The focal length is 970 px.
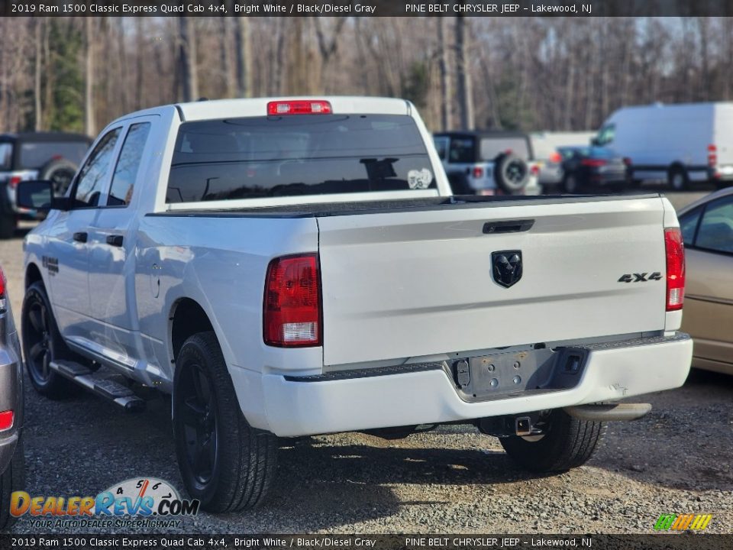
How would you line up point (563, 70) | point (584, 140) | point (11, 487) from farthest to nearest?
point (563, 70), point (584, 140), point (11, 487)

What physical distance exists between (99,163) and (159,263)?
1819mm

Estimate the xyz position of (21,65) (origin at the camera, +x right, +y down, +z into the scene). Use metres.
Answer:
(-15.42, -9.38, 43.56)

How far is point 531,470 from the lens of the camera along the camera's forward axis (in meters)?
5.32

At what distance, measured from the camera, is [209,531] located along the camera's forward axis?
441 cm

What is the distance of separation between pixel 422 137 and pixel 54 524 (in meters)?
3.24

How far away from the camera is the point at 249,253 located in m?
4.09

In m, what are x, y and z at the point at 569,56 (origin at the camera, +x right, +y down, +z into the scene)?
(16.16, -17.44, 77.62)

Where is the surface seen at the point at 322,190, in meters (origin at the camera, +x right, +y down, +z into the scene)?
(-0.27, -0.52, 5.96)

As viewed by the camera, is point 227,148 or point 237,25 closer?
point 227,148

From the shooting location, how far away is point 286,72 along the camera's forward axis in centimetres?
4812

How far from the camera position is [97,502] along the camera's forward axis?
486 cm

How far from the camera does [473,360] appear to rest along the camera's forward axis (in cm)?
416

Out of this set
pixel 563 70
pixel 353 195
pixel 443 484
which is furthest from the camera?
pixel 563 70

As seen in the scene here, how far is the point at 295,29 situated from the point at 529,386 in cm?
3994

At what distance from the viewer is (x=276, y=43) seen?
219 feet

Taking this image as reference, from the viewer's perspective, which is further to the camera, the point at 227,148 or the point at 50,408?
the point at 50,408

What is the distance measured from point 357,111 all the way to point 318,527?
109 inches

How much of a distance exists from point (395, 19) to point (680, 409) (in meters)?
57.6

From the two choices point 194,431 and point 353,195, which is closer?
point 194,431

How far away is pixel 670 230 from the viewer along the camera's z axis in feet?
14.8

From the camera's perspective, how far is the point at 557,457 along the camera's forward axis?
5.15 metres

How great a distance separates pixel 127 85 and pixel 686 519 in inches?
2430
